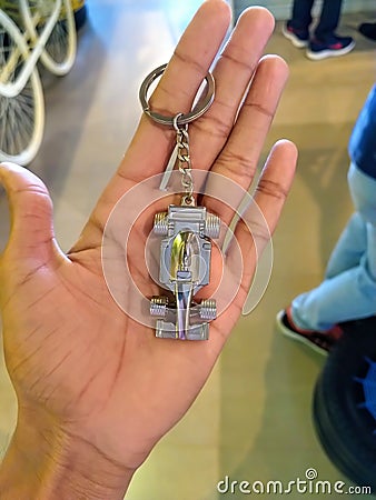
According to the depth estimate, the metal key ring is 36.0 cm from the camera.
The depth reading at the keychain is 35.1 cm.
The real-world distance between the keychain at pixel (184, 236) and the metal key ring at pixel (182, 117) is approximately 4.9 cm.
